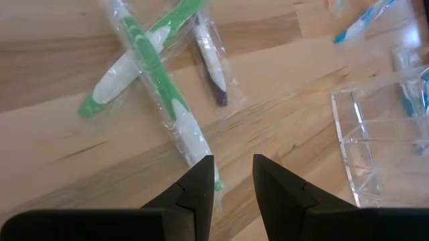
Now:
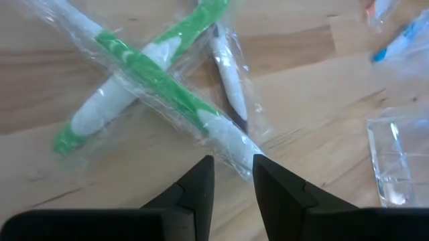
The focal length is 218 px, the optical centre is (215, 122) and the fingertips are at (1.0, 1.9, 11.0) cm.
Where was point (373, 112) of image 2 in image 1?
[336, 86]
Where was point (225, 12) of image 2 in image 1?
[204, 4]
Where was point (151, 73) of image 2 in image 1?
[150, 55]
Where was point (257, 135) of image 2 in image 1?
[235, 103]
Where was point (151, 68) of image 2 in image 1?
[150, 51]
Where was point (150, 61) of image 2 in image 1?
[150, 44]
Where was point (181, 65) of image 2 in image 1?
[171, 48]
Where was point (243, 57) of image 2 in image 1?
[220, 40]
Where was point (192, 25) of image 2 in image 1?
[178, 16]
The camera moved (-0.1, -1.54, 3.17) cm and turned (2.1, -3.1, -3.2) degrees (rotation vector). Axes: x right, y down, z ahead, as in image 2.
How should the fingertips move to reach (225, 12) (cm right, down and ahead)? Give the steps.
In image 1: (204, 4)
Lens distortion: small
With the camera's turn undone = (204, 4) rotated by (-2.1, 3.1, 3.2) degrees = (222, 14)
Parallax in x = 222 − 225 = -3 px, too small to triangulate
Estimated depth ≈ 13.7 cm
Right of the camera = (x − centre x) × depth / focal length = (225 − 215) × 13.7 / 218 = 0.6 cm
Down from the camera = (y − centre y) × depth / focal length = (12 − 122) × 13.7 / 218 = -6.9 cm
From the fingertips = (right, down, depth) − fingertips = (0.6, -6.9, 13.7) − (1.0, 1.9, 11.0) = (-0.4, -8.8, 2.7) cm
Would closing now pinch that exact spot? no
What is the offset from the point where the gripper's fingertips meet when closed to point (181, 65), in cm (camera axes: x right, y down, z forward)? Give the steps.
In image 1: (171, 48)
Lens distortion: small, but the parallax is too slight for a reliable depth
Estimated depth ≈ 12.0 cm
Right of the camera = (x − centre x) × depth / focal length = (181 − 215) × 12.0 / 218 = -1.9 cm
Down from the camera = (y − centre y) × depth / focal length = (65 − 122) × 12.0 / 218 = -3.1 cm
From the fingertips = (right, down, depth) − fingertips = (-1.9, -3.1, 12.0) − (1.0, 1.9, 11.0) = (-2.9, -5.0, 1.0) cm
Would closing now pinch that exact spot? no
